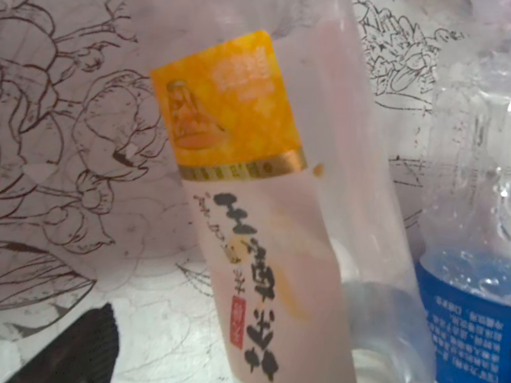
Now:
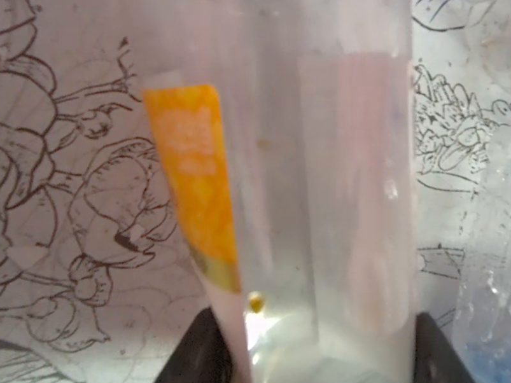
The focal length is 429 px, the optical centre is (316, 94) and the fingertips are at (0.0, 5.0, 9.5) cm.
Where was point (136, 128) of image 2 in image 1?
[124, 61]
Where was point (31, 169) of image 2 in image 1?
[38, 99]
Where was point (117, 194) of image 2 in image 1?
[112, 118]
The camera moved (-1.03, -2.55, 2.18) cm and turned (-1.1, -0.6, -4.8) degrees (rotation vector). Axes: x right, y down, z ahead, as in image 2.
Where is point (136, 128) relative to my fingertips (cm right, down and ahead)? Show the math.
Same point in image 1: (124, 61)
Lens distortion: small
With the camera's turn undone = (124, 61) rotated by (1.1, 0.6, 4.8) degrees = (133, 37)
Parallax in y = 37 - 128 = -91 px
Pixels from centre = 37 - 94 = -57 px
Depth = (focal length * move down - pixels from centre * move ahead) / parallax = (429 * (-2.55) - (-57) * 2.18) / (-91) = (-1093.95 - (-124.26)) / (-91) = -969.69 / (-91) = 10.7 cm
Right of the camera = (x - centre x) * depth / focal length = (136 - 316) * 10.7 / 429 = -4.5 cm
Down from the camera = (y - centre y) * depth / focal length = (128 - 94) * 10.7 / 429 = 0.8 cm
From the fingertips = (right, down, depth) - fingertips = (-4.5, 0.8, 10.7) - (0.0, 5.0, 9.5) = (-4.5, -4.2, 1.2) cm
Is that point where the fingertips would close? no
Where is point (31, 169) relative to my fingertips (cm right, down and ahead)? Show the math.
Same point in image 1: (38, 99)
Lens distortion: small
With the camera's turn undone = (38, 99) rotated by (1.1, 0.6, 4.8) degrees = (45, 68)
Parallax in y = 68 - 169 = -101 px
Pixels from centre = 68 - 94 = -26 px
Depth = (focal length * move down - pixels from centre * move ahead) / parallax = (429 * (-2.55) - (-26) * 2.18) / (-101) = (-1093.95 - (-56.68)) / (-101) = -1037.27 / (-101) = 10.3 cm
Right of the camera = (x - centre x) * depth / focal length = (31 - 316) * 10.3 / 429 = -6.8 cm
Down from the camera = (y - centre y) * depth / focal length = (169 - 94) * 10.3 / 429 = 1.8 cm
From the fingertips = (right, down, depth) - fingertips = (-6.8, 1.8, 10.3) - (0.0, 5.0, 9.5) = (-6.8, -3.2, 0.8) cm
Is that point where the fingertips would close? no
